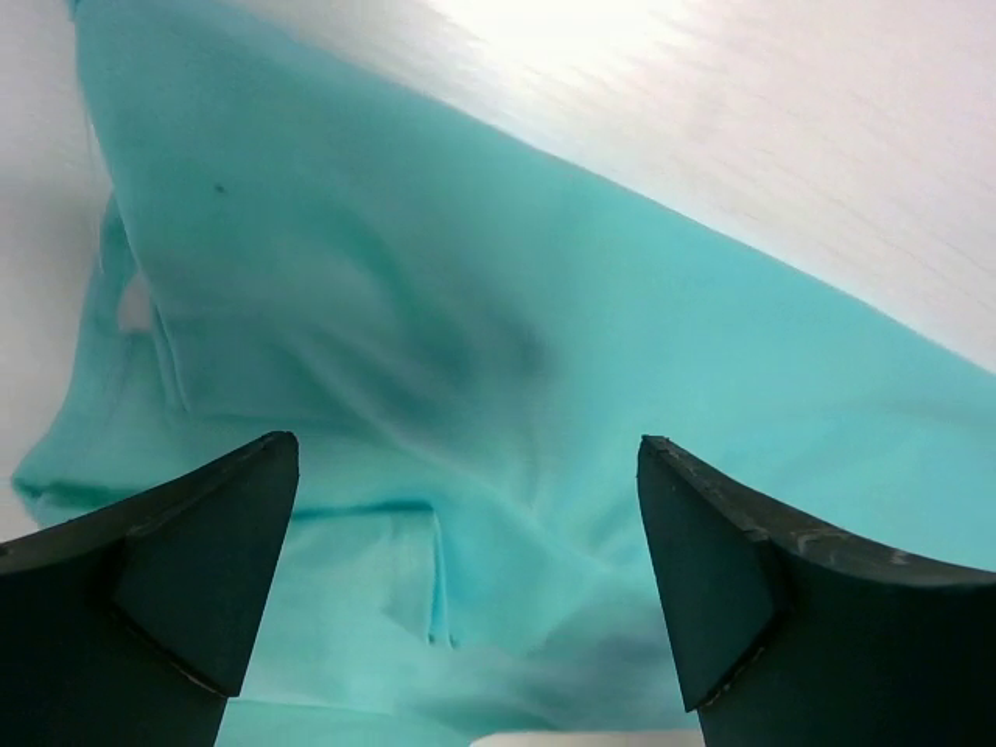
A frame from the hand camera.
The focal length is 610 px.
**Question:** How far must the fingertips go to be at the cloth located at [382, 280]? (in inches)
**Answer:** 2.7 in

